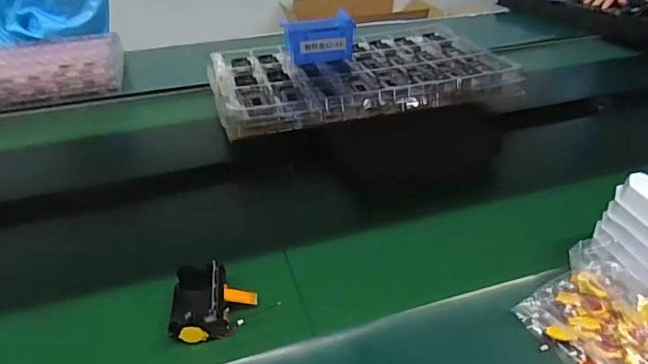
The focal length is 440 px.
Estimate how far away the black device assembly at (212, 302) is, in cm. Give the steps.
Edges: (172, 301), (258, 301)
Physical size ≈ 8.3 cm
Size in pixels = 258 - 172 = 86 px
Depth = focal length · physical size / size in pixels = 440 · 8.3 / 86 = 42.5 cm
